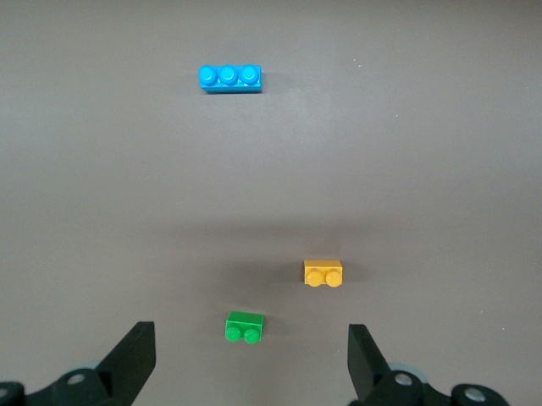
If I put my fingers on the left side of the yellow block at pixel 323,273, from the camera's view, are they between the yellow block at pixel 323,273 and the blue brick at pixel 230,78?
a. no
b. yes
b
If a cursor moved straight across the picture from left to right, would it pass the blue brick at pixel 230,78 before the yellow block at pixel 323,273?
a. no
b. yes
b
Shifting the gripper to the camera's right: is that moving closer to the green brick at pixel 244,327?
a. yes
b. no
b
